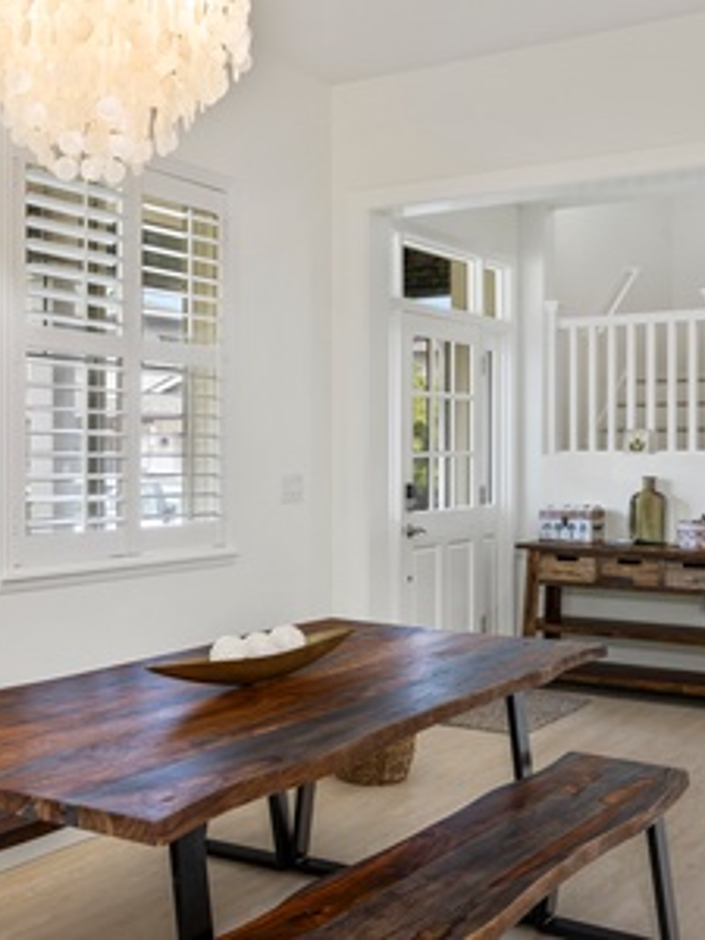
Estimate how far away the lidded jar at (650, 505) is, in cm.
599.8
